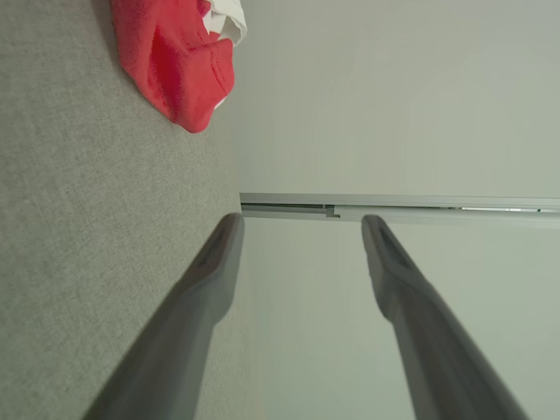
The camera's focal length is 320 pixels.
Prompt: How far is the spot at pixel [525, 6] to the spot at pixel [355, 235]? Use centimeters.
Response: 57 centimetres

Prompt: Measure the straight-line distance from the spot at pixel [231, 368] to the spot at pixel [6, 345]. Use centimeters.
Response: 28 centimetres

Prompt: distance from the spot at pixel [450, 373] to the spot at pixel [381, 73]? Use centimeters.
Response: 65 centimetres

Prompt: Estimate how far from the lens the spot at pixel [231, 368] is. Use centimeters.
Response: 38 centimetres

